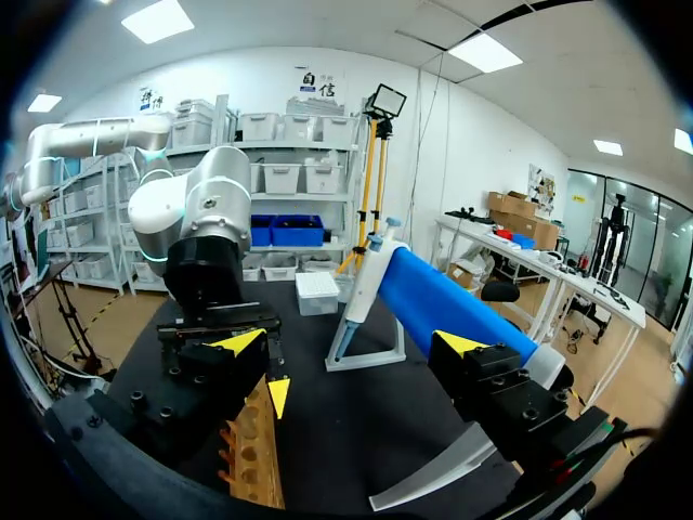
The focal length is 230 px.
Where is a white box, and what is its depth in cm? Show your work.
Location: (316, 287)
Edges: (297, 295), (339, 293)
Span in the image = sqrt((339 - 297)**2 + (295 - 293)**2) = 42 px
Real span ~ 10.8 cm
Depth = focal length * real span / span in the image = 230 * 10.8 / 42 = 59.1 cm
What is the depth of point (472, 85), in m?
2.075
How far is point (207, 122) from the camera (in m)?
1.467
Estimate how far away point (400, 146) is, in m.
2.318
